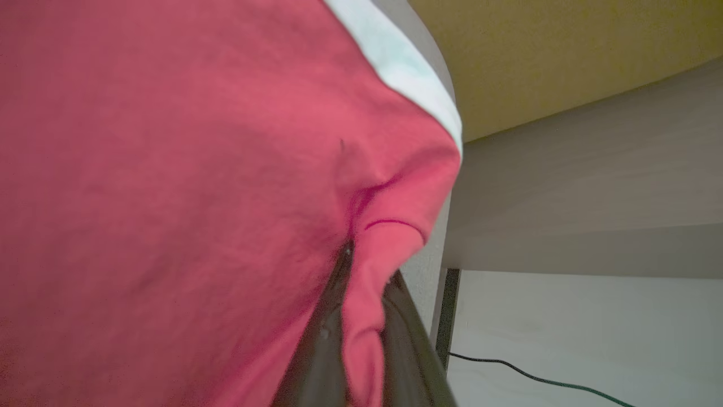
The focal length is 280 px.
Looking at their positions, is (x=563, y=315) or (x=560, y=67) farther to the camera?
(x=563, y=315)

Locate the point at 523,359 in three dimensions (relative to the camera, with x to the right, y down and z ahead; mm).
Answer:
(346, 286, 588)

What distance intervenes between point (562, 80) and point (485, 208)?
0.220 metres

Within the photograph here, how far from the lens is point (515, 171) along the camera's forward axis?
47.3 cm

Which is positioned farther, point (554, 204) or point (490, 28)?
point (554, 204)

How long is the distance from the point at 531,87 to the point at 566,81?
1.58 inches

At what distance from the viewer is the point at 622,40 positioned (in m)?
0.290

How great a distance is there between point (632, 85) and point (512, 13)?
0.186 meters

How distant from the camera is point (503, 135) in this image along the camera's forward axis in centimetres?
49.9

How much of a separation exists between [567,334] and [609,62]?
488 millimetres

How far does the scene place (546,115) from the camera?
1.346 ft

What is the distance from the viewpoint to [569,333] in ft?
1.794

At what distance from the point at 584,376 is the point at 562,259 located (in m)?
0.234

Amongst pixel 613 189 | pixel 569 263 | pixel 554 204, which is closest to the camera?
pixel 613 189

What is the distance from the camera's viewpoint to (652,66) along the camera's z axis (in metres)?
0.302

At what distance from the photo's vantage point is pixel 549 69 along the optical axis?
340 mm

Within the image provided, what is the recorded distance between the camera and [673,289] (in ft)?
1.459

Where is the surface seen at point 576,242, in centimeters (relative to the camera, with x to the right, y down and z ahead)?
(32.3, 2.4, 41.2)

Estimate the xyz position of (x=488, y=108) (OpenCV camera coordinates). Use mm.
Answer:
(193, -179, 422)

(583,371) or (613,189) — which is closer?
(613,189)

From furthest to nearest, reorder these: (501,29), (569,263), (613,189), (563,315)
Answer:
(563,315) > (569,263) > (613,189) > (501,29)

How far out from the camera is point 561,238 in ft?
1.356

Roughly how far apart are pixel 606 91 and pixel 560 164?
0.110 meters
